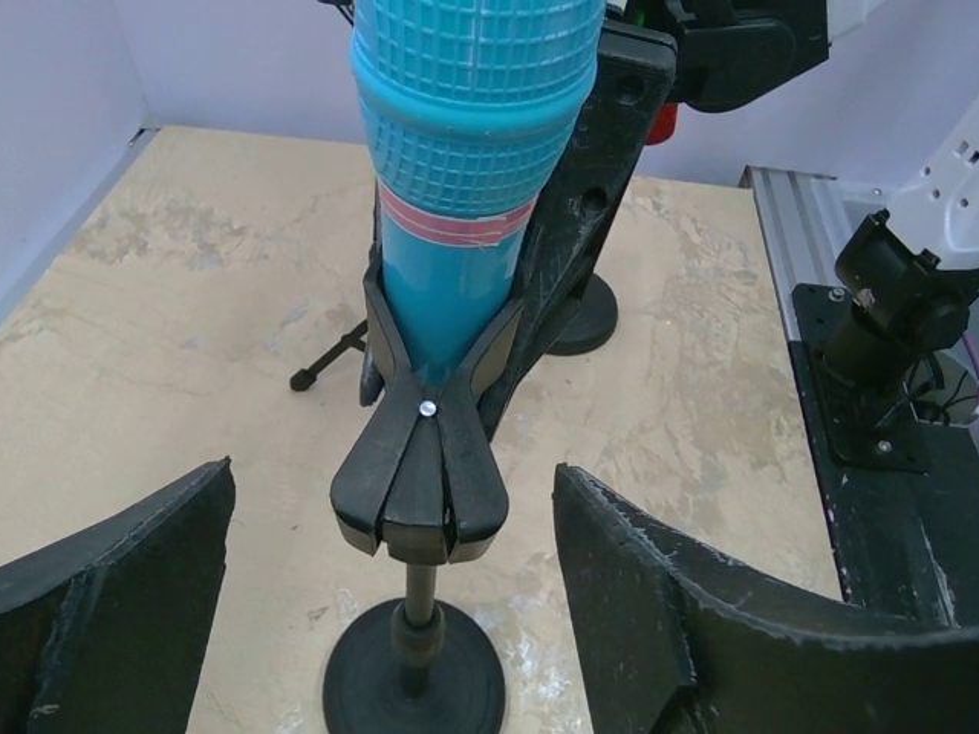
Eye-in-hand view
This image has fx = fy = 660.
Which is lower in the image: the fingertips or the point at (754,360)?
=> The fingertips.
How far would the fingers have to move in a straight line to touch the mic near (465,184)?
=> 2.6 inches.
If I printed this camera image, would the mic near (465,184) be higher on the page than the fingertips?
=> Yes.
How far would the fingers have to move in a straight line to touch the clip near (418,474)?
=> 0.3 inches.
